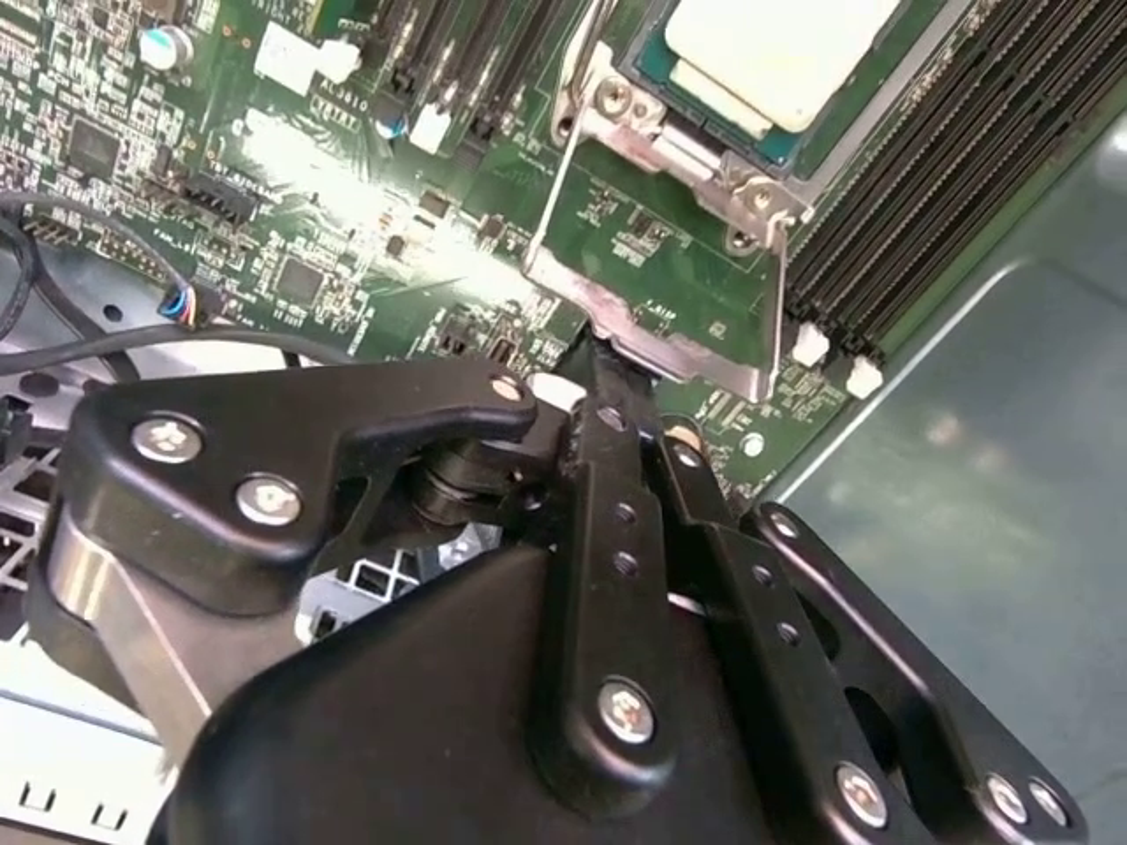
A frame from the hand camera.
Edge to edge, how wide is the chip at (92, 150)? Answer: roughly 0.011 m
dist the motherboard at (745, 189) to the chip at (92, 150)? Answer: Straight line: 0.168 m.
